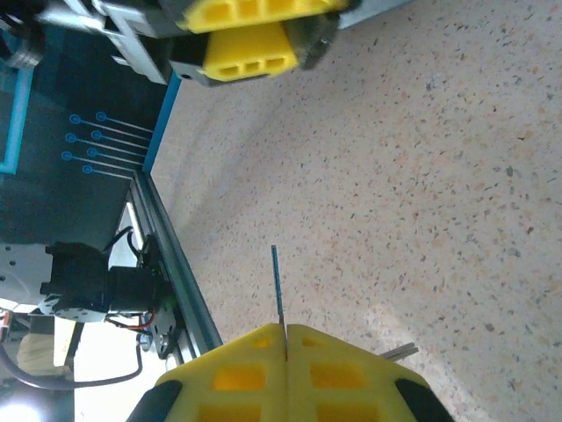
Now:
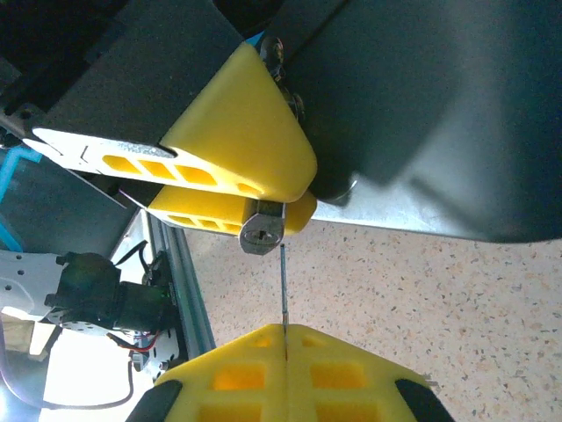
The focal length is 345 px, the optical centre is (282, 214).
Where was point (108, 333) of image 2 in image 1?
[106, 318]
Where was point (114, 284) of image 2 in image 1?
[104, 270]
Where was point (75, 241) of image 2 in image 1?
hidden
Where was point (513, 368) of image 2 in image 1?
[463, 234]
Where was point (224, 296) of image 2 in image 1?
[207, 257]
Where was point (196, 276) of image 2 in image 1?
[181, 248]
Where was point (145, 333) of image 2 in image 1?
[142, 313]
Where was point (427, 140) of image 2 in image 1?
out of view
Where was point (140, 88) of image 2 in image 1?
out of view
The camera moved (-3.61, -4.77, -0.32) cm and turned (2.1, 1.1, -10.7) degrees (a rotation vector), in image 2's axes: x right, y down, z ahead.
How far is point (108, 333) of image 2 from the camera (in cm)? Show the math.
Same point in image 1: (106, 318)
Lens distortion: small
With the camera's turn undone = (106, 318) rotated by (-2.1, -1.1, 10.7) degrees = (78, 297)
Disparity in y = 297 − 333 = -36 px
Pixels from centre = 297 − 214 = 83 px
Depth = (focal length × move down − pixels from centre × move ahead) ÷ disparity = (345 × (-4.77) − 83 × (-0.32)) ÷ (-36) = (-1645.65 − (-26.56)) ÷ (-36) = -1619.09 ÷ (-36) = 45.0 cm
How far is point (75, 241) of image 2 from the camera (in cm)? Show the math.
Same point in image 1: hidden, so can't triangulate
Depth ≈ 72.8 cm
